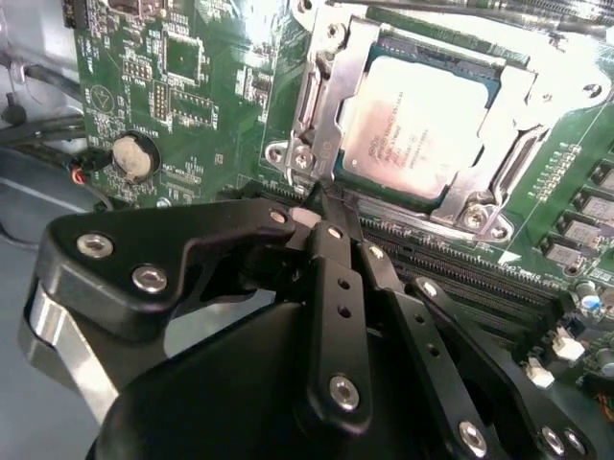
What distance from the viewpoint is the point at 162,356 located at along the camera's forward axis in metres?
0.069

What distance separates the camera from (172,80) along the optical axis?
0.155 m

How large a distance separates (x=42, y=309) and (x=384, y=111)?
111 mm

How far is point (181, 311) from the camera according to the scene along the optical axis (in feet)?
0.304

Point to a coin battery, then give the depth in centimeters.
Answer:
[132,154], 17.3 centimeters

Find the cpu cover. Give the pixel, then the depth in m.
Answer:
(331, 97), 0.133 m

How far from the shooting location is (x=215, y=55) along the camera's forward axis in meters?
0.144

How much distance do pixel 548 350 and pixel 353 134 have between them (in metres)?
0.117

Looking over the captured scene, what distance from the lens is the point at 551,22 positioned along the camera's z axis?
109 mm

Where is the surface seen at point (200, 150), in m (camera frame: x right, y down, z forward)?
(-0.046, -0.034, 0.169)

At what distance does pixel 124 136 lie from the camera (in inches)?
6.68

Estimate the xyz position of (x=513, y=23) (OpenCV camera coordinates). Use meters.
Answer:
(0.062, -0.061, 0.111)

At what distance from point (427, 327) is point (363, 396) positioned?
0.113ft

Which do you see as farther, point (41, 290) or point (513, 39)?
point (513, 39)

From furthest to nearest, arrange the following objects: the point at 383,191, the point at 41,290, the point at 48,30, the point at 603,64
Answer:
the point at 48,30 > the point at 383,191 > the point at 603,64 > the point at 41,290

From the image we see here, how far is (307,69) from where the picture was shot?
0.432 feet

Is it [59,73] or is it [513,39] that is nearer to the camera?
[513,39]

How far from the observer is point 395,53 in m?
0.121

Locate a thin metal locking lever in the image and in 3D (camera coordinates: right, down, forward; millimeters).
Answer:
[308, 107], at (1, -43, 137)

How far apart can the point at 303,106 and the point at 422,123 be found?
4.2cm
